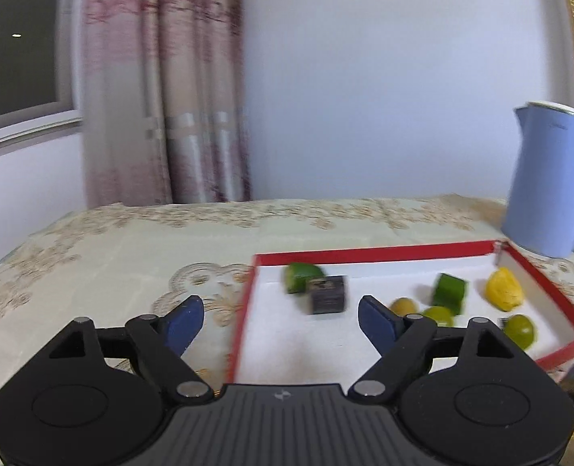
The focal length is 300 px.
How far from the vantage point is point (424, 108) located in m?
0.906

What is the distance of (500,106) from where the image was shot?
29.99 inches

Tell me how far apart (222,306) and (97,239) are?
0.981ft

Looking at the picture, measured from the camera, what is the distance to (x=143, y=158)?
0.748m

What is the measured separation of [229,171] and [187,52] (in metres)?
0.471

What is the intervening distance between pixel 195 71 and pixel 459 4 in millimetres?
906

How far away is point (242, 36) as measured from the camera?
3.456ft

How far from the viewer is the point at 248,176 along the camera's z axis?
1.288 m

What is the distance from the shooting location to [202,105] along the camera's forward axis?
88.9cm

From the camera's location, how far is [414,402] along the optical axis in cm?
5.3

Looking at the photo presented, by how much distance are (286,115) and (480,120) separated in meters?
0.744

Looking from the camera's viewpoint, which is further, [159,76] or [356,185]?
[356,185]

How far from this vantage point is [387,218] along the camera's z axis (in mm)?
483

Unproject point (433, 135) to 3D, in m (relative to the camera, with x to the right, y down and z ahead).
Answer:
(0.515, -0.338, 0.932)

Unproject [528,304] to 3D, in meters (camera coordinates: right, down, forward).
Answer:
(0.265, 0.080, 0.245)

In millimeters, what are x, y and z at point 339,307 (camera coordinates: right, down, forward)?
(48, 67, 265)

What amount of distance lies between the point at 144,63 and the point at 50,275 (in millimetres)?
635

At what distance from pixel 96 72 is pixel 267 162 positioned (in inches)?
31.05

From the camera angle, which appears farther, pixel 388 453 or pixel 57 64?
pixel 57 64

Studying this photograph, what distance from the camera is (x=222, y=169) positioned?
1.060 metres

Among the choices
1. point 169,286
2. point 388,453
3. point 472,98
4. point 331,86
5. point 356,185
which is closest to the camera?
point 388,453

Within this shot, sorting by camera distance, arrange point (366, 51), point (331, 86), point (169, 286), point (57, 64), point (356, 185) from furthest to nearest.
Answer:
1. point (356, 185)
2. point (331, 86)
3. point (366, 51)
4. point (57, 64)
5. point (169, 286)

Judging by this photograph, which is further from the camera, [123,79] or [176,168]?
[176,168]
